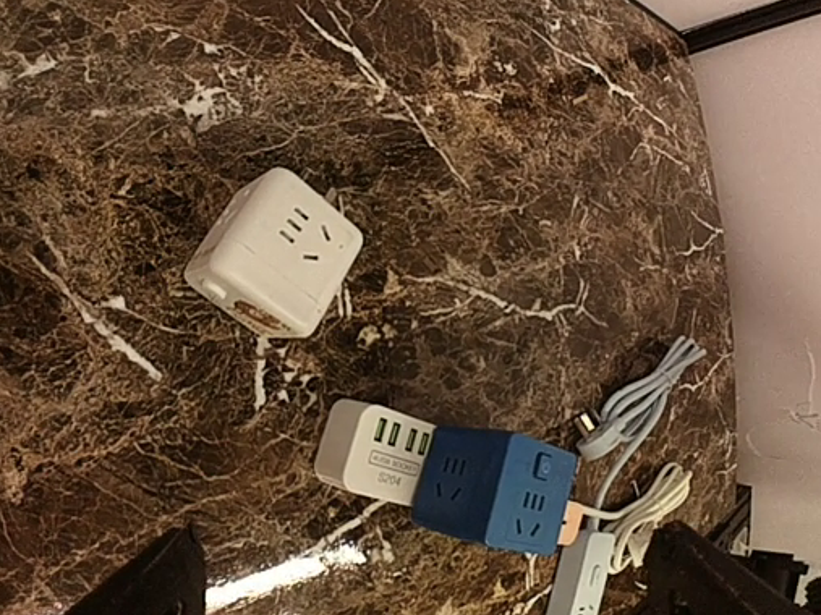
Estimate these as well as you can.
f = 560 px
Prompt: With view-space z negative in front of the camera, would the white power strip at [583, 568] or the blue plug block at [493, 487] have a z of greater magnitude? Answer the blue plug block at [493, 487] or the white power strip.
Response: the white power strip

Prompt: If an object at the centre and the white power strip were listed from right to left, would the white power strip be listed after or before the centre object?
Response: before

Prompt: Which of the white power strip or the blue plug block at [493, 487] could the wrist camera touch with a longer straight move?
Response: the white power strip

